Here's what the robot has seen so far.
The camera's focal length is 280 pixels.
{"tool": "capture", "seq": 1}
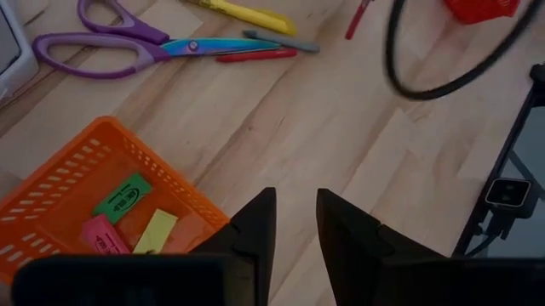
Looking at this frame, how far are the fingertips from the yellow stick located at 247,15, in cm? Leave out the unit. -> 23.8
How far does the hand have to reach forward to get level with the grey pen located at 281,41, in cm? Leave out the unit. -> 21.9
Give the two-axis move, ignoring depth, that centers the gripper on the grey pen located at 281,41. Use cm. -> left: 0.3; up: 7.0
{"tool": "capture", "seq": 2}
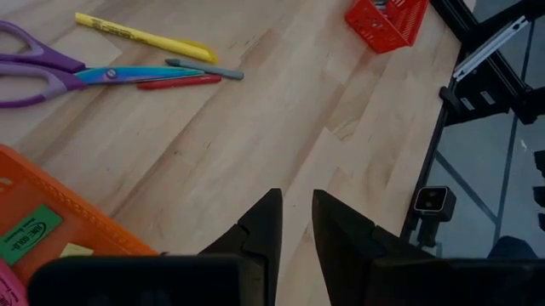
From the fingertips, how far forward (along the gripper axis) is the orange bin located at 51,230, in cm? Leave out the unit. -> 8.7
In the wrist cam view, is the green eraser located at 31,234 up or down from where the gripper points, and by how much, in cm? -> down: 7.4
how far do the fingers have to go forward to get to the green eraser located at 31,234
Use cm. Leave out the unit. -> 8.0
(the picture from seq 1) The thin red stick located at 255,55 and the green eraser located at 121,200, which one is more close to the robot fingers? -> green eraser
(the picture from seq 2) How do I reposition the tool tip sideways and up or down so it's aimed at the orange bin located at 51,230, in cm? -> left: 18.8; down: 7.5
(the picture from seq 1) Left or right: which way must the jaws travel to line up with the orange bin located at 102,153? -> left
